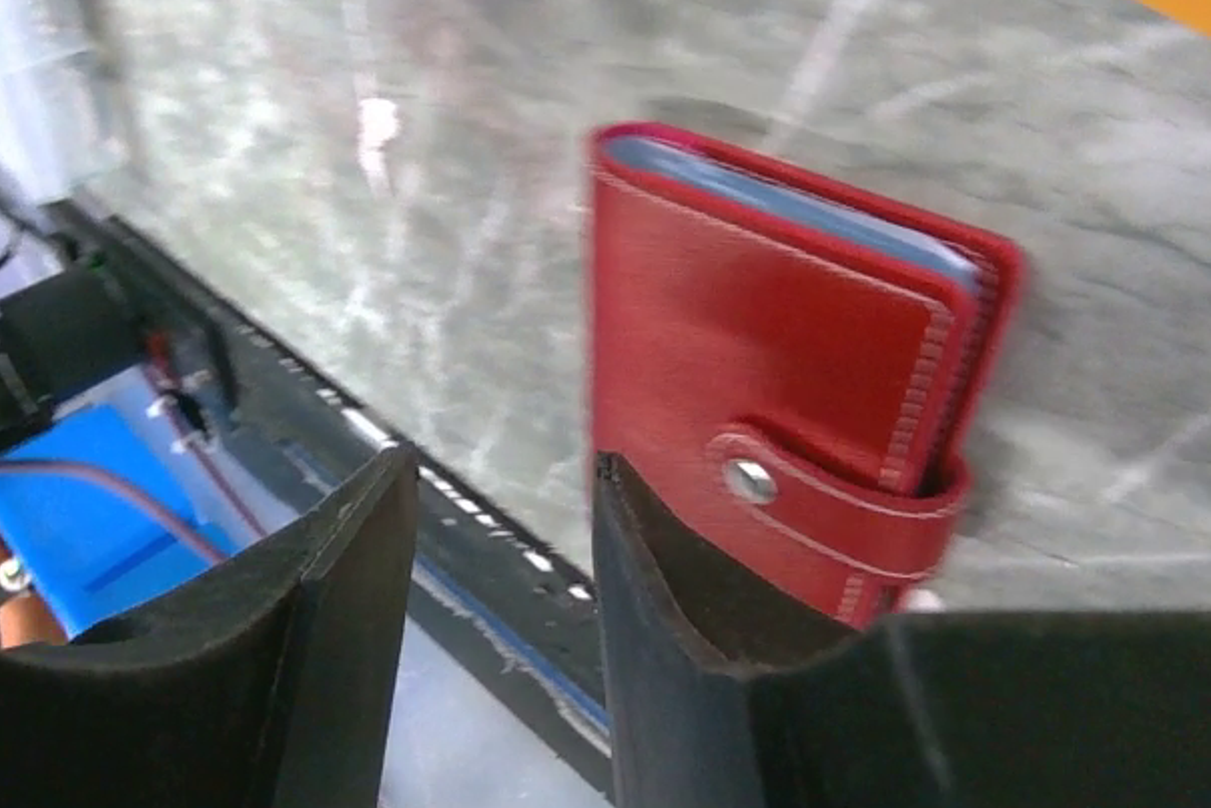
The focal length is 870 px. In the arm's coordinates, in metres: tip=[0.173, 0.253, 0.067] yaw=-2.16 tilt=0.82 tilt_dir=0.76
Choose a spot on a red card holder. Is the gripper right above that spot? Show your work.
Red card holder: pixel (790, 357)
Going straight down, the gripper lands at: (660, 351)
Error right in the image ≈ 0.027 m
Error up in the image ≈ 0.014 m
Image right, in the arm's axes = (cos(yaw), sin(yaw)) = (cos(-2.16), sin(-2.16)) = (-0.556, -0.831)
Image up, in the arm's axes = (-sin(yaw), cos(yaw)) = (0.831, -0.556)
Move = error right * image right + error up * image up = 0.027 * (-0.556, -0.831) + 0.014 * (0.831, -0.556) = (-0.003, -0.030) m
New position = tip + move = (0.173, 0.253) + (-0.003, -0.030) = (0.170, 0.223) m
Distance to move = sqrt((-0.003)^2 + (-0.030)^2) = 0.030 m
Lined up (within 0.02 m)? 0.030 >= 0.02, so no
